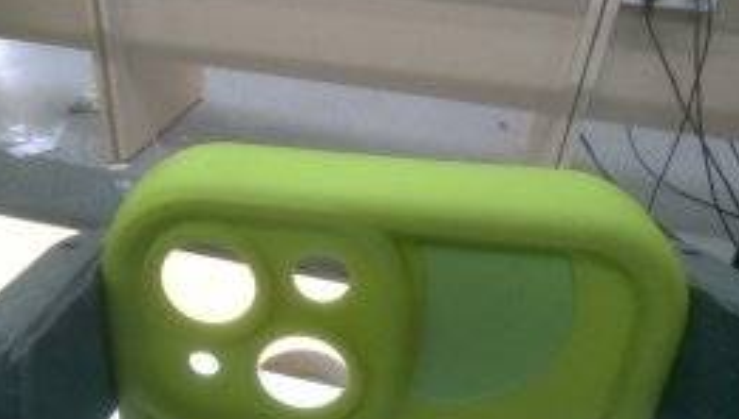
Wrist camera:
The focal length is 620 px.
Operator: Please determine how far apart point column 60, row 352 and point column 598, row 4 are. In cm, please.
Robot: 141.8
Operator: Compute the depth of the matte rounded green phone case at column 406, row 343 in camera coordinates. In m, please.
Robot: 0.082
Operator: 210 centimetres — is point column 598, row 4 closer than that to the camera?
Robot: Yes.
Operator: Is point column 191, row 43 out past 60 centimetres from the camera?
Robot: Yes.
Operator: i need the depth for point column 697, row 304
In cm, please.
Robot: 8.2
